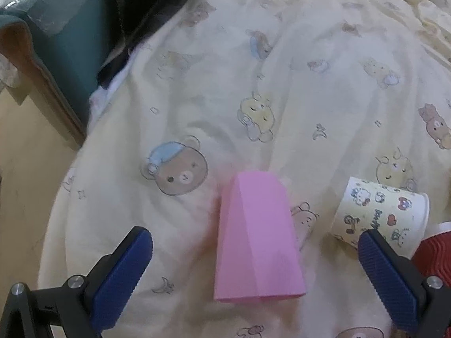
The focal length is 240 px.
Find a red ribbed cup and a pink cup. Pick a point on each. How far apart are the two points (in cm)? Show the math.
Red ribbed cup: at (446, 270), depth ≈ 13.4 cm
Pink cup: at (259, 243), depth ≈ 14.8 cm
Gap in the image plane ≈ 15.6 cm
Depth gap = 14.8 - 13.4 = 1.4 cm
Straight-line distance = √(gap in the image plane² + depth gap²) = √(15.6² + 1.4²) = 15.7 cm
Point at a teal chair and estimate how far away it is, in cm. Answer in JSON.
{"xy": [64, 38], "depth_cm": 18.6}
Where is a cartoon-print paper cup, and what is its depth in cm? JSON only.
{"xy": [381, 215], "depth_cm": 15.8}
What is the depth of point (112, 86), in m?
0.27
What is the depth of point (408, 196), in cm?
16.2
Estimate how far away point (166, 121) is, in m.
0.21
